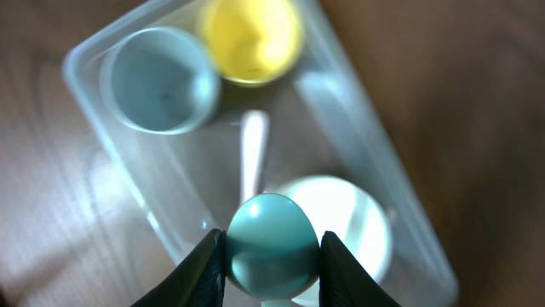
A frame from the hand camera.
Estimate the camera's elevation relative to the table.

31.1 cm

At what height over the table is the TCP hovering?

21.7 cm

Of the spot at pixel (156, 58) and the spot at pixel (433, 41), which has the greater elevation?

The spot at pixel (156, 58)

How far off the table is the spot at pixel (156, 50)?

8.7 cm

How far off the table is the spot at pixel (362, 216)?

6.6 cm

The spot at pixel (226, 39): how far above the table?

7.3 cm

